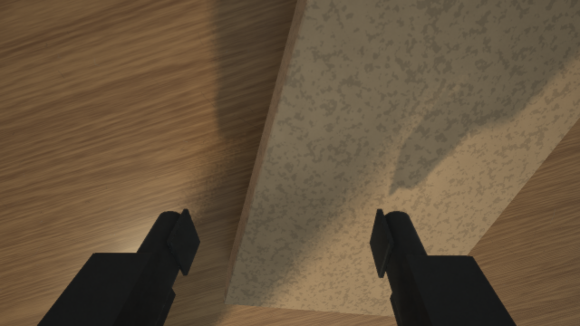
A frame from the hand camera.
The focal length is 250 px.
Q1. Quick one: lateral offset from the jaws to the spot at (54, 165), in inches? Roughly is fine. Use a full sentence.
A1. To be in line with the spot at (54, 165), the fingertips should slide 5 in to the left.

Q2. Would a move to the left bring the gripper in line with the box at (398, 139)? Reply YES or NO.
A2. NO.

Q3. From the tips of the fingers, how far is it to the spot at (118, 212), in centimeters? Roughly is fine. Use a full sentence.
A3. Distance from the claw tips to the spot at (118, 212) is estimated at 10 cm.

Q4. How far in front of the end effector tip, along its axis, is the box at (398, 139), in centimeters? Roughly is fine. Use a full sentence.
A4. The forward offset of the box at (398, 139) from the gripper's fingertips along the approach axis is 2 cm.

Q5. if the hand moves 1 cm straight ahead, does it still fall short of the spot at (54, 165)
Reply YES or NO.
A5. YES.

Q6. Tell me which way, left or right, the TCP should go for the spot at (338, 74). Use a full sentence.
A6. To line up with the spot at (338, 74), the gripper must shift right.

